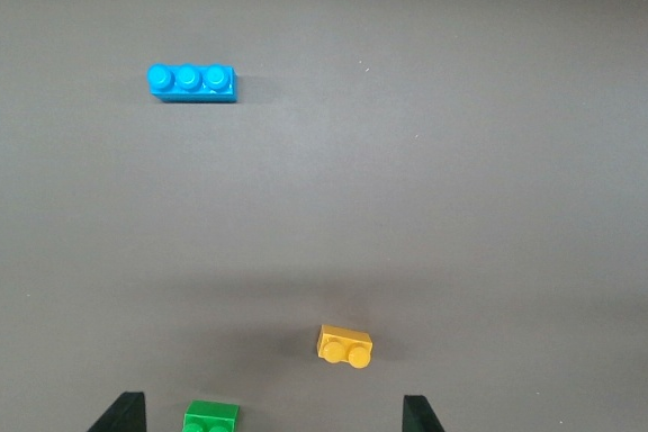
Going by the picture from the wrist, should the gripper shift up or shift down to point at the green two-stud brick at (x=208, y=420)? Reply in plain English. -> Looks like down.
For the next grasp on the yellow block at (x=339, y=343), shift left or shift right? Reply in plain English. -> Hmm, right.
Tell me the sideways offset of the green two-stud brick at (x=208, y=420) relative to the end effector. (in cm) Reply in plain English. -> Roughly 10.7 cm left.
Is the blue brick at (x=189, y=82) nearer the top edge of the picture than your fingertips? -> Yes.
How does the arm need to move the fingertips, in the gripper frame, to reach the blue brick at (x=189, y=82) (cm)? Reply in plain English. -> Looks like 11.6 cm left, 20.6 cm up and 33.4 cm forward.
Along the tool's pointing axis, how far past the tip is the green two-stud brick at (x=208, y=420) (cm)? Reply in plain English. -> Still 35.4 cm.
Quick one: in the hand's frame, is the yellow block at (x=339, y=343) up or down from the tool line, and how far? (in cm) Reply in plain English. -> In the gripper's frame, the vertical correction needed to align with the yellow block at (x=339, y=343) is 9.5 cm down.
